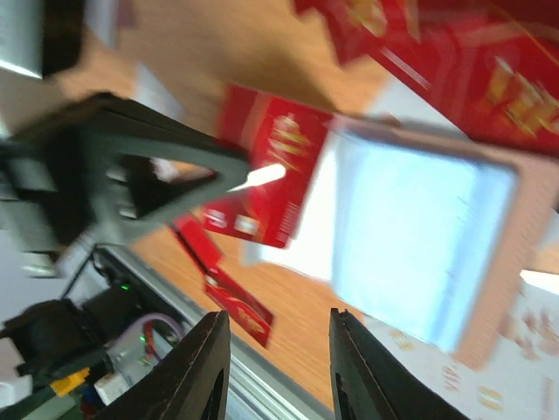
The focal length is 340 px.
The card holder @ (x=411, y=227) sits 15 cm from the camera.
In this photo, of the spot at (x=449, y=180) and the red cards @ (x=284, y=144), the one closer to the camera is the spot at (x=449, y=180).
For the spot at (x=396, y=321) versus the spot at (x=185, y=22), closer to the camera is the spot at (x=396, y=321).
